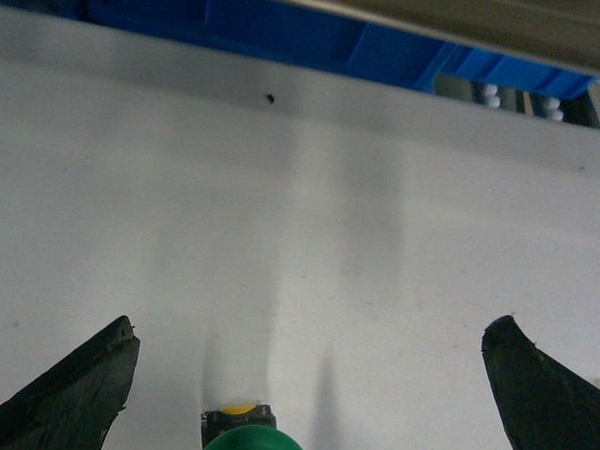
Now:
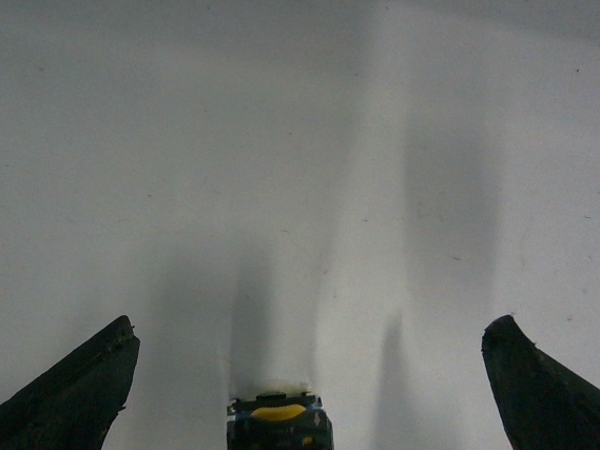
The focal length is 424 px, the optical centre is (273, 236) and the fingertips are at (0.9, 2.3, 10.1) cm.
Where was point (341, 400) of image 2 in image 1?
[287, 414]
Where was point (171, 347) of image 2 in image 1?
[157, 375]
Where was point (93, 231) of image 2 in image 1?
[100, 288]
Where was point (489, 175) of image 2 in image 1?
[392, 242]
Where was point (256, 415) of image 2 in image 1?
[222, 410]
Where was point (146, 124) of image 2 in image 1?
[141, 209]
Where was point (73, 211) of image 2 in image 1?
[85, 273]
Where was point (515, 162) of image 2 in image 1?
[410, 232]
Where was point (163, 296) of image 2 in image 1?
[152, 337]
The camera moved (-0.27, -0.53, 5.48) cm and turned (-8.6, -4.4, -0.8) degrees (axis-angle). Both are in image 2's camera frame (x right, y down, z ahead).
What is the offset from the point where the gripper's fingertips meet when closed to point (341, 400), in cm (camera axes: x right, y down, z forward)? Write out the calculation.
Same point in image 1: (287, 414)
Lens distortion: small
Corrected for the turn = (287, 414) rotated by (8.6, 4.4, 0.8) degrees = (316, 344)
Parallax in y = 344 − 400 = -56 px
Pixels from centre = 344 − 236 = 108 px
Depth = (focal length × move down − pixels from centre × move ahead) ÷ parallax = (424 × (-0.53) − 108 × 5.48) ÷ (-56) = (-224.72 − 591.84) ÷ (-56) = -816.56 ÷ (-56) = 14.6 cm
Right of the camera = (x − centre x) × depth ÷ focal length = (341 − 273) × 14.6 ÷ 424 = 2.3 cm
Down from the camera = (y − centre y) × depth ÷ focal length = (400 − 236) × 14.6 ÷ 424 = 5.6 cm
Offset = (right, down, depth) − fingertips = (2.3, 5.6, 14.6) − (0.9, 2.3, 10.1) = (1.4, 3.3, 4.5) cm
Would the fingertips close on that exact spot? no
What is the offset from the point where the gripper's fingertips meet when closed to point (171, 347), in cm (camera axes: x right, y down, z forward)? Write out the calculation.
Same point in image 1: (157, 375)
Lens distortion: small
Corrected for the turn = (157, 375) rotated by (8.6, 4.4, 0.8) degrees = (193, 304)
Parallax in y = 304 − 347 = -43 px
Pixels from centre = 304 − 236 = 68 px
Depth = (focal length × move down − pixels from centre × move ahead) ÷ parallax = (424 × (-0.53) − 68 × 5.48) ÷ (-43) = (-224.72 − 372.64) ÷ (-43) = -597.36 ÷ (-43) = 13.9 cm
Right of the camera = (x − centre x) × depth ÷ focal length = (171 − 273) × 13.9 ÷ 424 = -3.3 cm
Down from the camera = (y − centre y) × depth ÷ focal length = (347 − 236) × 13.9 ÷ 424 = 3.6 cm
Offset = (right, down, depth) − fingertips = (-3.3, 3.6, 13.9) − (0.9, 2.3, 10.1) = (-4.2, 1.3, 3.8) cm
Would the fingertips close on that exact spot? no
